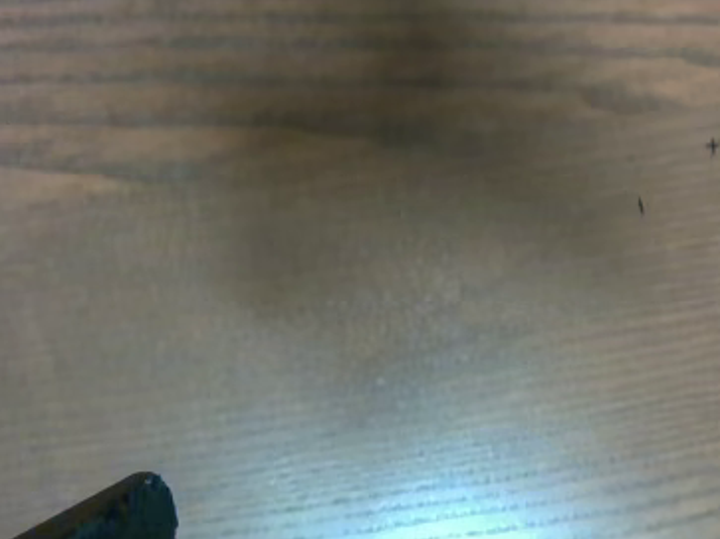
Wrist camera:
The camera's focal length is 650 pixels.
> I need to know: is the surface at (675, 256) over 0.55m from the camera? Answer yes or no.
No.
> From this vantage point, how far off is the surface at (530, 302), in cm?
Roughly 22.9cm.
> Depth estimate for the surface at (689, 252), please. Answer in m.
Roughly 0.227m.
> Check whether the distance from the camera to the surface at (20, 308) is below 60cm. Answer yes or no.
Yes.
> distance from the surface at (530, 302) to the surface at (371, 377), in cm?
Roughly 6.3cm.
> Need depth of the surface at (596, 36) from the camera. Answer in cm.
Roughly 23.5cm.
